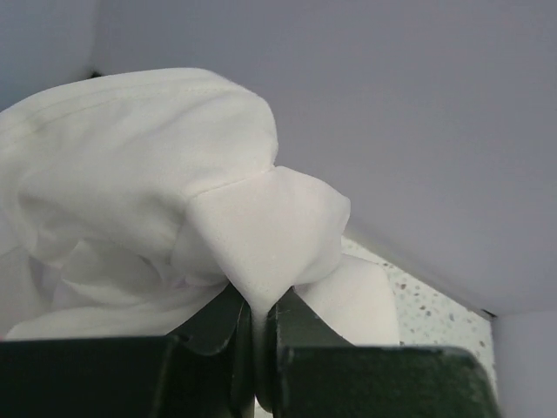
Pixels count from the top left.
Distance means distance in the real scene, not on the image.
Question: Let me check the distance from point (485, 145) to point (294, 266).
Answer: It's about 54.0 cm.

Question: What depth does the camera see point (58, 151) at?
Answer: Its depth is about 13.0 cm.

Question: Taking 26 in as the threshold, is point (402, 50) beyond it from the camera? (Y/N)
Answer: N.

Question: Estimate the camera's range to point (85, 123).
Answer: Maybe 13.3 cm.

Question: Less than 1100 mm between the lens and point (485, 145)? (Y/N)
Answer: Y.

